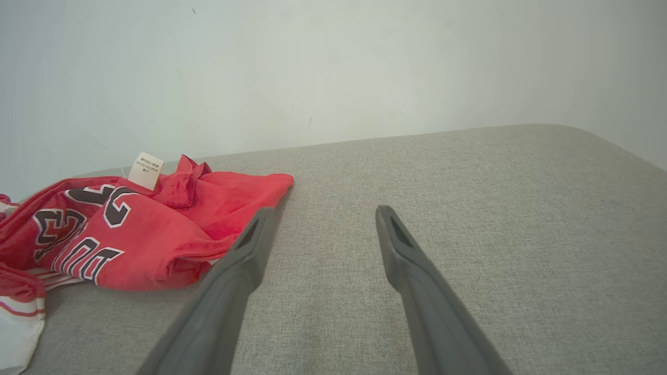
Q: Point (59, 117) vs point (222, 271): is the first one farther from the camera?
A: yep
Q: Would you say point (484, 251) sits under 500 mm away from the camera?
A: yep
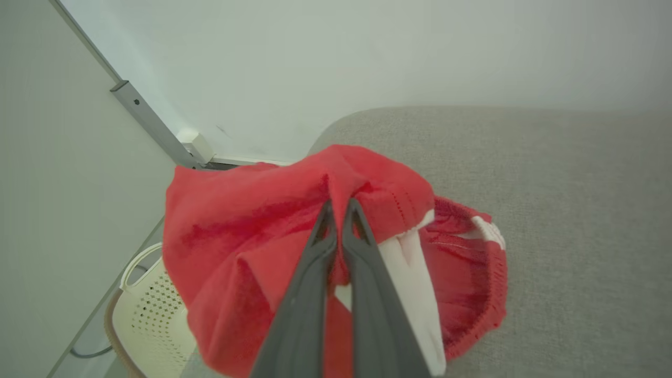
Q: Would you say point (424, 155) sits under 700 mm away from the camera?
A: yep
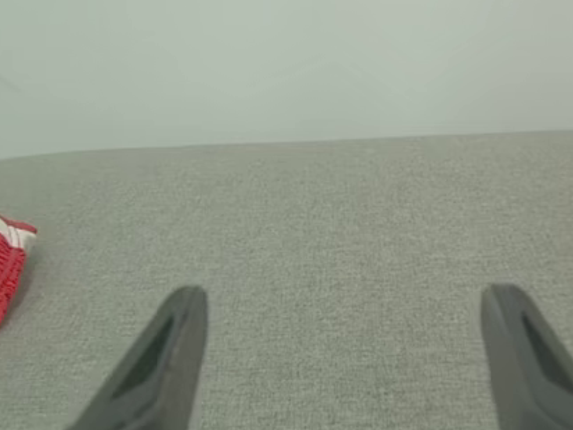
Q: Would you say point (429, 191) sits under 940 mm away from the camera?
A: yep
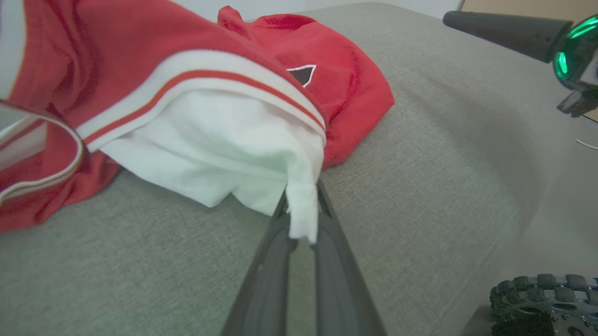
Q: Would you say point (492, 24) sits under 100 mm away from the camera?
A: nope
